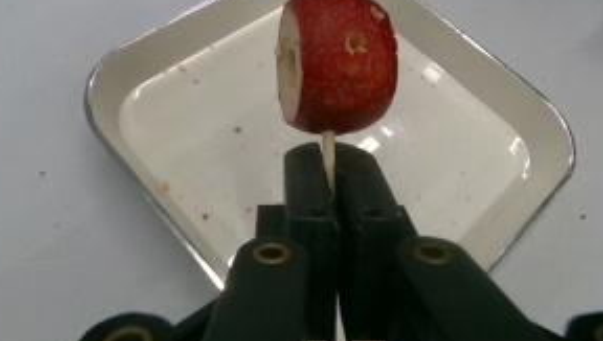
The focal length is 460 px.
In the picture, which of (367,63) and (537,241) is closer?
(367,63)

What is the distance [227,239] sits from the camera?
0.520 feet

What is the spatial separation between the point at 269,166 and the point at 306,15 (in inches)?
3.73

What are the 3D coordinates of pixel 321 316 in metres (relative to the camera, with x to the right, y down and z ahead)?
(0.003, 0.025, 0.080)

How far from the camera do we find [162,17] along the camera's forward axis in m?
0.205

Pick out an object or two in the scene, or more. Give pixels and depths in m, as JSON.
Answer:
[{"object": "glossy cream tray", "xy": [149, 78], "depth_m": 0.184}, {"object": "thin pale wooden skewer", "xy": [329, 160], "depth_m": 0.095}]

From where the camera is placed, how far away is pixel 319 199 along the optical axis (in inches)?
3.32

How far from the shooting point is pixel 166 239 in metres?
0.158

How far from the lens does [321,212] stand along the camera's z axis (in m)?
0.081

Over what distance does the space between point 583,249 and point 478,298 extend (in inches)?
5.88

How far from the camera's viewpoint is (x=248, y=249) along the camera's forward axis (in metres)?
0.072

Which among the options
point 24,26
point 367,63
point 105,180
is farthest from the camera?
point 24,26

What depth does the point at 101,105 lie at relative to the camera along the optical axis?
0.164 m

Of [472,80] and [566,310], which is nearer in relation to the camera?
[566,310]

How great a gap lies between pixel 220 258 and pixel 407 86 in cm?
11.2

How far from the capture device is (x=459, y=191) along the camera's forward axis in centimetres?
18.4

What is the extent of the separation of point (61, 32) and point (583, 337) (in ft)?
0.690

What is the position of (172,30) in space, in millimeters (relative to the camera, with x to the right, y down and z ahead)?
(-53, -58, 182)
